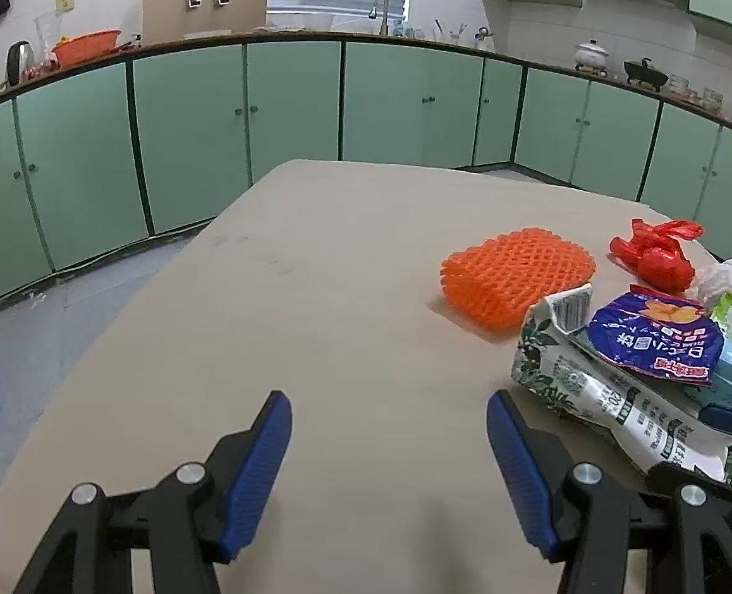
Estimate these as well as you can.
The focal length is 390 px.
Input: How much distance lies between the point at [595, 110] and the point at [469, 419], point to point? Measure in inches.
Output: Around 92.6 inches.
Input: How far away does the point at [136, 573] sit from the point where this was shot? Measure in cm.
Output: Its depth is about 10.2 centimetres.
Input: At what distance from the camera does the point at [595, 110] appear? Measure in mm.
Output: 1788 millimetres from the camera.
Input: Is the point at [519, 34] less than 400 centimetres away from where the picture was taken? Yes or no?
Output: yes
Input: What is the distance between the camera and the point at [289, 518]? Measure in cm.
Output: Its depth is about 13.3 centimetres.
